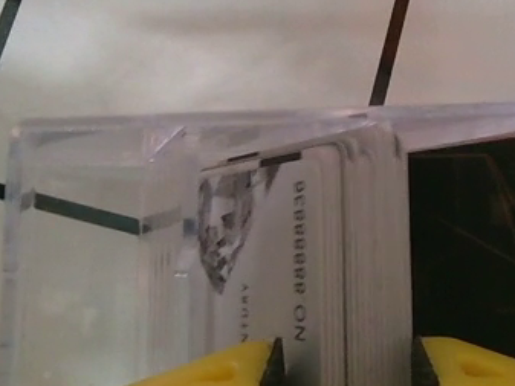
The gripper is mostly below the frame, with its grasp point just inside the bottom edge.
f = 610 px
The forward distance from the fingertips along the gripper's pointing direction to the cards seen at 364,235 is 9mm.
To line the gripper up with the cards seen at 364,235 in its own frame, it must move 20mm up.
